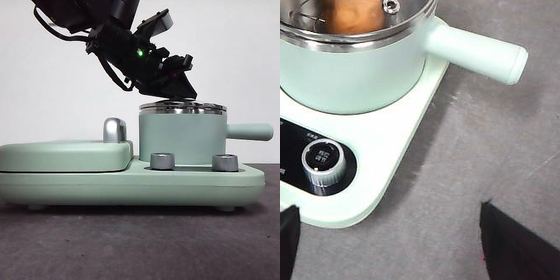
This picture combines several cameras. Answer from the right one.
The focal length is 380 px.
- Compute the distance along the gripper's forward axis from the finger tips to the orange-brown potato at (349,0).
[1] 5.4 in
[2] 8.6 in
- 2
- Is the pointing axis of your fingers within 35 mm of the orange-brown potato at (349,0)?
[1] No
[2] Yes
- 1
